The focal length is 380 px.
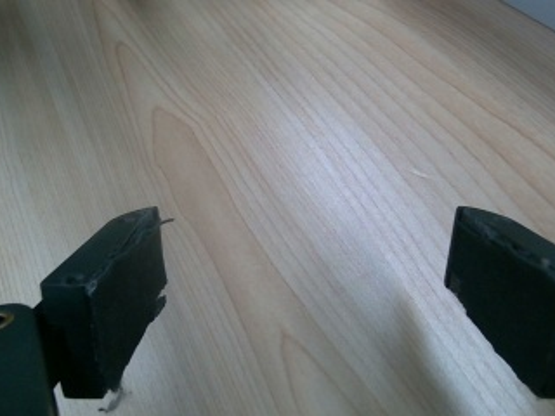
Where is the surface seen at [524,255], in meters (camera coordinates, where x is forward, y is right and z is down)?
(0.071, 0.047, 0.009)

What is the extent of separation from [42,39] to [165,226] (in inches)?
6.32

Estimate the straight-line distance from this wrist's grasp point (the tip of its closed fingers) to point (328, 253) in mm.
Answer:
38

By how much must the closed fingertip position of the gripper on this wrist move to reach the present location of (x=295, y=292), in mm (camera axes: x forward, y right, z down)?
(31, -1, 25)

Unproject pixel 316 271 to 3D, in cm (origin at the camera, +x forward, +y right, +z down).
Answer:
(14.5, 1.5, 2.4)

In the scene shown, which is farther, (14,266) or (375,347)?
(14,266)

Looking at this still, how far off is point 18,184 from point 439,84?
8.19 inches

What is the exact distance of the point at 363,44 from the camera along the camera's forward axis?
0.19 metres

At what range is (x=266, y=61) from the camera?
19.3 cm

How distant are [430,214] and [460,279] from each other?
0.06m

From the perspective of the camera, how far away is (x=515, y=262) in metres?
0.07

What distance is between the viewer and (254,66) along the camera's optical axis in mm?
192

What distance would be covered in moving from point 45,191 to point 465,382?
194 millimetres

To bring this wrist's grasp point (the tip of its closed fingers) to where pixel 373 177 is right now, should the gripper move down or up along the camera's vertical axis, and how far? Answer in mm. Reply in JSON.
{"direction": "up", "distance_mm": 19}

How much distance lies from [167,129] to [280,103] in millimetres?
57

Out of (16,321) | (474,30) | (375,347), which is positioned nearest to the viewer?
(16,321)

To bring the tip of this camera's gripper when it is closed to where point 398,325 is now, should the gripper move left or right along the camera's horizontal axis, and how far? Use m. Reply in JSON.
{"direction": "right", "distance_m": 0.034}

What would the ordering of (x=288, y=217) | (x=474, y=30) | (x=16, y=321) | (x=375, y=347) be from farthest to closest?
(x=474, y=30) > (x=288, y=217) > (x=375, y=347) > (x=16, y=321)

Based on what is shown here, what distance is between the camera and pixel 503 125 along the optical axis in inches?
6.24

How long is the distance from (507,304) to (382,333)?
2.48 inches

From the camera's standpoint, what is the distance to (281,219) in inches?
6.15

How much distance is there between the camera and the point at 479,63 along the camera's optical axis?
173 mm

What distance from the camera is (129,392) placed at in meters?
0.14

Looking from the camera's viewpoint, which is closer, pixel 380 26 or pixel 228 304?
pixel 228 304

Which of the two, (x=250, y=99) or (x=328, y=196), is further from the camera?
(x=250, y=99)

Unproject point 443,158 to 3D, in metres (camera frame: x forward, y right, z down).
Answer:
(0.157, 0.069, -0.021)

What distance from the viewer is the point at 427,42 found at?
182mm
